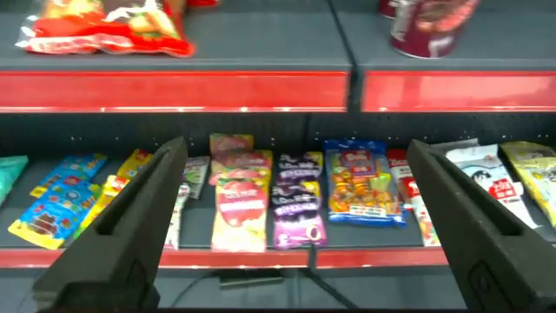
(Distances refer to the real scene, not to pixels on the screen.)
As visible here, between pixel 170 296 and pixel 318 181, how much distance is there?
1.956 ft

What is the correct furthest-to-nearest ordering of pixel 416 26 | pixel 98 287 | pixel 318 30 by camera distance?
pixel 318 30 > pixel 416 26 > pixel 98 287

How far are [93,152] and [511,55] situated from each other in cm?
87.6

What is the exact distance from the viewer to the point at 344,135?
2.464 feet

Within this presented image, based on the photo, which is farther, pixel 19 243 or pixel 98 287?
pixel 19 243

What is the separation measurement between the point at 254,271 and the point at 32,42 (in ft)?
2.62

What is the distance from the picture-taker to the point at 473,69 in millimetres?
280

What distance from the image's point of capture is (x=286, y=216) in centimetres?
62.7

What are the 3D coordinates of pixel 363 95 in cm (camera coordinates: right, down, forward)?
(8.7, -6.9, 29.1)

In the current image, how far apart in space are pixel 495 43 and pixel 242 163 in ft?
1.75

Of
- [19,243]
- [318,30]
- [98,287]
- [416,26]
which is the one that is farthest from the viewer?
[19,243]

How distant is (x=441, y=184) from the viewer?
10.0cm

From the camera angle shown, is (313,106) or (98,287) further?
(313,106)

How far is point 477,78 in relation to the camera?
0.28 m

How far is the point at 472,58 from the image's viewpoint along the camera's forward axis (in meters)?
0.29

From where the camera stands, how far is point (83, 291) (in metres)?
0.06

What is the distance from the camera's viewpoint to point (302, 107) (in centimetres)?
29.4

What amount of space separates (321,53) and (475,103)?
0.16 metres

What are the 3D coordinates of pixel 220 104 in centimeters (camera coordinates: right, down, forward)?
(-5.8, -5.9, 29.0)

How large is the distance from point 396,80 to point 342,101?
0.06 metres

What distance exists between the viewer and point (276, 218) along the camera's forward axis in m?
0.63

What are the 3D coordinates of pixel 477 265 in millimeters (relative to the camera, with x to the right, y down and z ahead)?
(57, 29, 82)

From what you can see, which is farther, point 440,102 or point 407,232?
point 407,232
